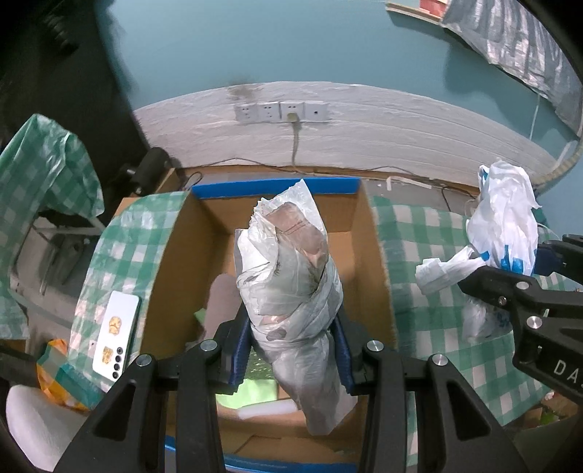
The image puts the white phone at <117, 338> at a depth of 26.5 cm.
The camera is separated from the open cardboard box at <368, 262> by 23.8 cm.
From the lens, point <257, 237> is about 8.9 cm away.
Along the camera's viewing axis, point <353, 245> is 32.2 cm out.
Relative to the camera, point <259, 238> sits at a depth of 8.8 cm.
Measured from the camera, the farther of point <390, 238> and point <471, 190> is point <471, 190>.
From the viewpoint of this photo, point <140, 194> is 79.4 cm away.
